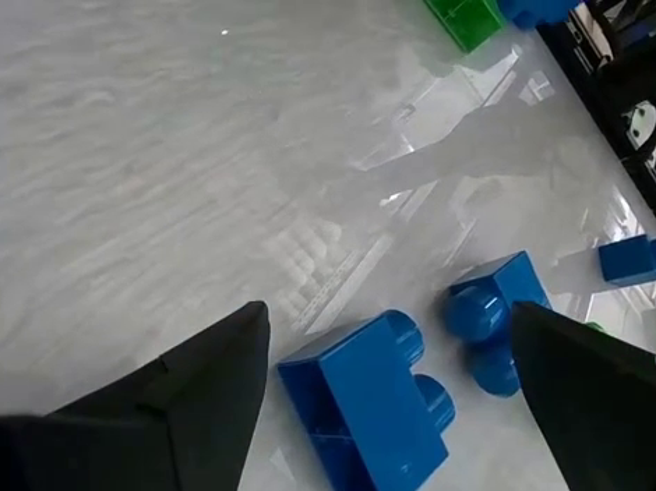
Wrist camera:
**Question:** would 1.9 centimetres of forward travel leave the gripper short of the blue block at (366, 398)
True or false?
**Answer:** True.

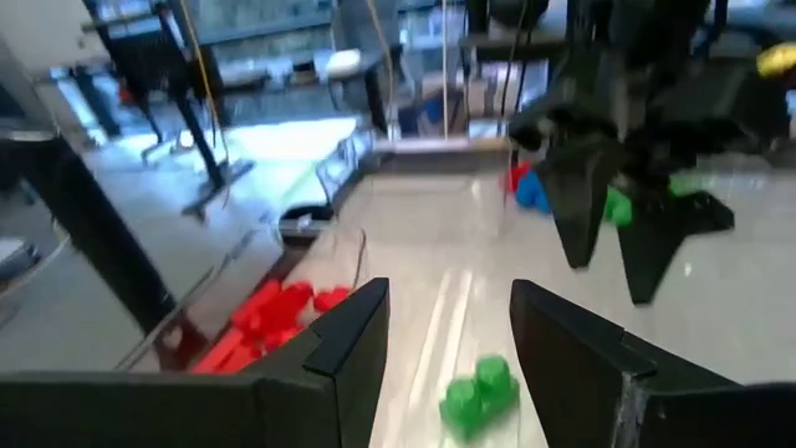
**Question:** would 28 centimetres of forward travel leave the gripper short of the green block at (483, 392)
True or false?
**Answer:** False.

